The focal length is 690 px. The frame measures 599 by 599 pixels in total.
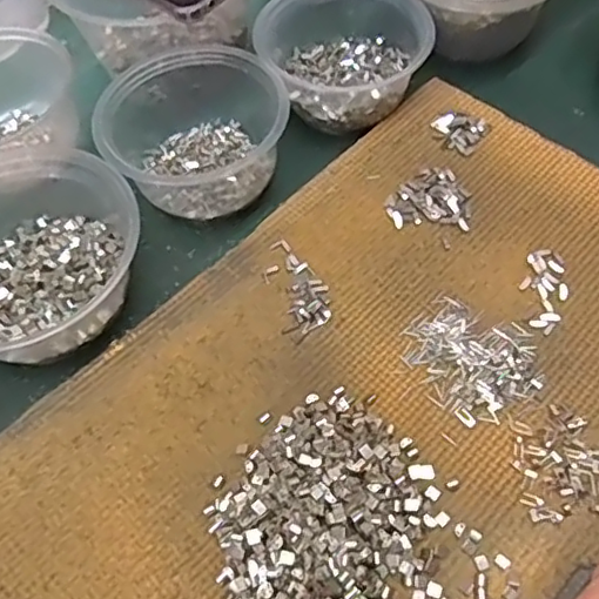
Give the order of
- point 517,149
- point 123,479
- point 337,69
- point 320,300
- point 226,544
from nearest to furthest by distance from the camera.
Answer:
point 226,544 → point 123,479 → point 320,300 → point 517,149 → point 337,69

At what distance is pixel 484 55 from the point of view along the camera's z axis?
1.646ft

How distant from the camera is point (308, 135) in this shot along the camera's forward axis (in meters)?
0.478

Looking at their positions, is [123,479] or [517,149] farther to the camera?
[517,149]

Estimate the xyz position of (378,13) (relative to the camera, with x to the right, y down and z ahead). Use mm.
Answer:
(54, -195, 473)

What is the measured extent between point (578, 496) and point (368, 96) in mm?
277

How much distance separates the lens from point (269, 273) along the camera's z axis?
0.410 m

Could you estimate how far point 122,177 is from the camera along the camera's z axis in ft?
1.283

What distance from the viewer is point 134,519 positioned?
13.26 inches

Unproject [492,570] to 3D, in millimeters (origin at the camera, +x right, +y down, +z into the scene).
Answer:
(88, 123, 306)

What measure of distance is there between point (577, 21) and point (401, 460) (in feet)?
1.094

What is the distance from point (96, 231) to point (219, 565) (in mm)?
212

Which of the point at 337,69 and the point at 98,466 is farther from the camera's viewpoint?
the point at 337,69

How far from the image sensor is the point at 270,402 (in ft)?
1.196

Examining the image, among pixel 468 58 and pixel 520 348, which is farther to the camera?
pixel 468 58

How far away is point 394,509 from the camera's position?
322 mm

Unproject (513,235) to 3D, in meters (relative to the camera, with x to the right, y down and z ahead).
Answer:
(0.129, -0.038, 0.408)

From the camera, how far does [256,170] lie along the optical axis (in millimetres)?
448

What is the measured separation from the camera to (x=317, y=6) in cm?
47.9

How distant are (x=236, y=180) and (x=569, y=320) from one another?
0.220 m

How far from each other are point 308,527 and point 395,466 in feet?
0.172

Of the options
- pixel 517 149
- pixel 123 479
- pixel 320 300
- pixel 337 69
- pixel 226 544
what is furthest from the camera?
pixel 337 69

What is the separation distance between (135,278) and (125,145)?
0.356 feet
